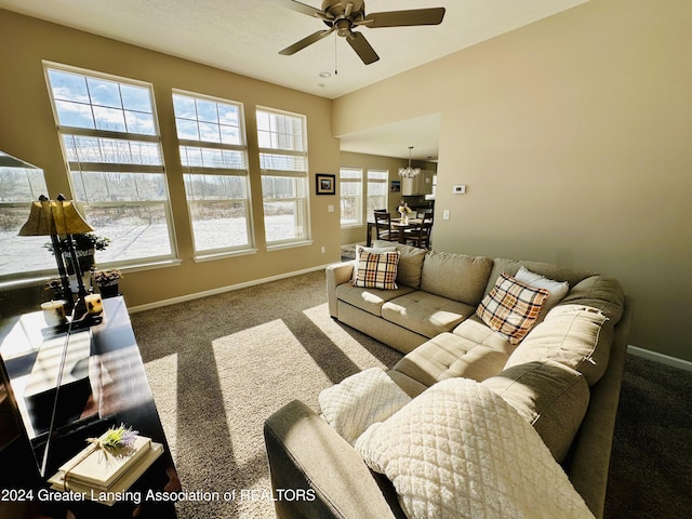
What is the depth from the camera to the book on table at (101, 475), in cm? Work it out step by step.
Edge pixels: (48, 481), (163, 447)
Actual span across the view ≈ 36.0 cm
Span in the image = √((163 − 48)² + (481 − 447)²) = 120 px
Focal length ≈ 270 px
Depth = focal length × actual span ÷ span in the image = 270 × 36.0 ÷ 120 = 81.0 cm
